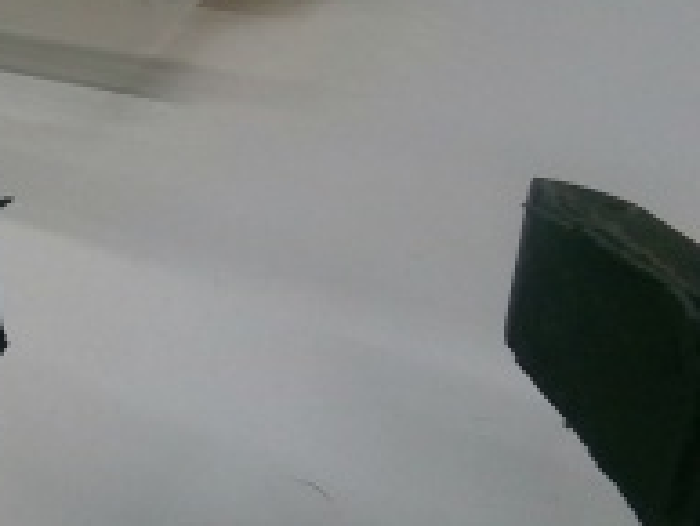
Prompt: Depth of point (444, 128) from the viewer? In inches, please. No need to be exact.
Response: Approximately 9 inches.

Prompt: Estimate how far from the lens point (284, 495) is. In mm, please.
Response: Somewhere near 148 millimeters.

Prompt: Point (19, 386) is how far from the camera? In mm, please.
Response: 163 millimeters.

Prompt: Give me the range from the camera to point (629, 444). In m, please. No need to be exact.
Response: I'd say 0.09 meters.

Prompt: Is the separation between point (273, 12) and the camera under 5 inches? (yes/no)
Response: No

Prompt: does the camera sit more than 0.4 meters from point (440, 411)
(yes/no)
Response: No

